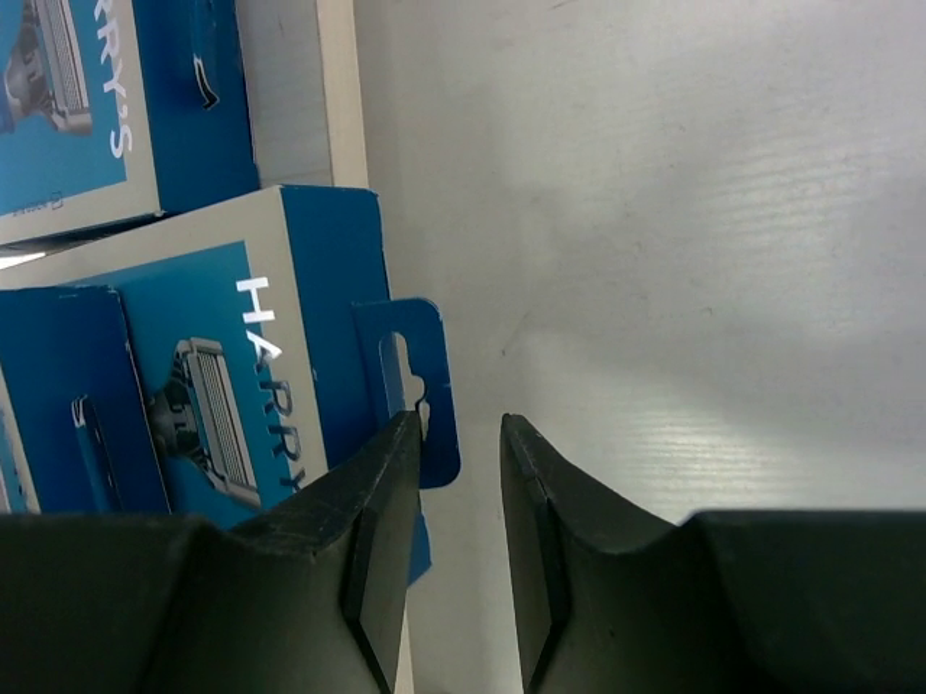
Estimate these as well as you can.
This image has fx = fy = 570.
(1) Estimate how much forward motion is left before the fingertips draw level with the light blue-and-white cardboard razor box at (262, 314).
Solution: 11 mm
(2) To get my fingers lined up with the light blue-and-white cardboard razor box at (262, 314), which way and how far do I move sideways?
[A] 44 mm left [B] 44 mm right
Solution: [A] 44 mm left
